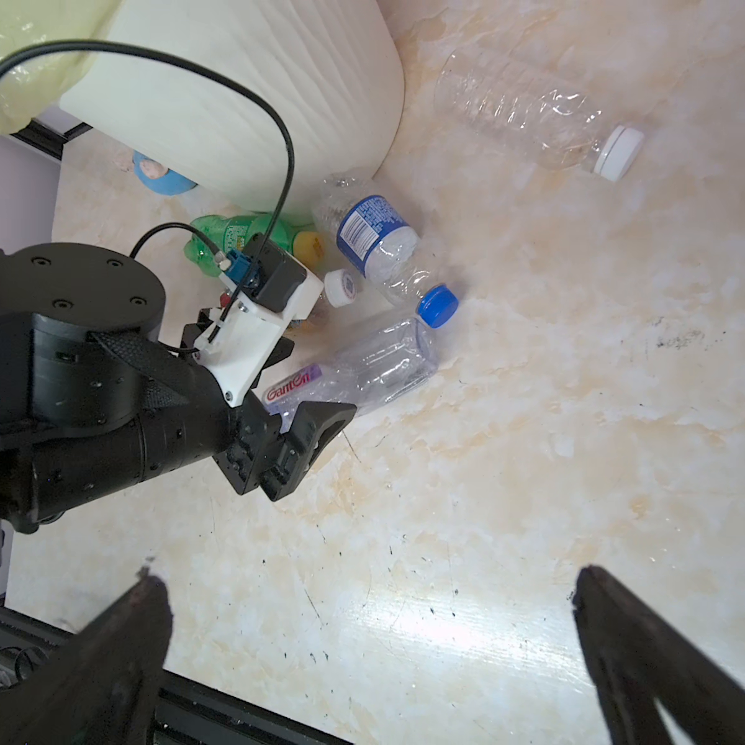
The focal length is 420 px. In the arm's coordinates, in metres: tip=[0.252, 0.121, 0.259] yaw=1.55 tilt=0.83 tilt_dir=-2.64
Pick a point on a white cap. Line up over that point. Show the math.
White cap: pixel (626, 138)
Going straight down, the gripper lands at: (529, 497)
Offset right in the picture ≈ 0.088 m
Offset up in the picture ≈ 0.224 m
Picture right, in the arm's axes = (cos(yaw), sin(yaw)) = (cos(1.55), sin(1.55)) = (0.021, 1.000)
Picture up, in the arm's axes = (-sin(yaw), cos(yaw)) = (-1.000, 0.021)
Move = offset right · picture right + offset up · picture up = 0.088 · (0.021, 1.000) + 0.224 · (-1.000, 0.021) = (-0.222, 0.093) m
Goal = tip + move = (0.252, 0.121) + (-0.222, 0.093) = (0.030, 0.214) m
Length of the move = √((-0.222)² + 0.093²) = 0.241 m
Lined up to begin with (within 0.02 m)? 0.241 ≥ 0.02, so no
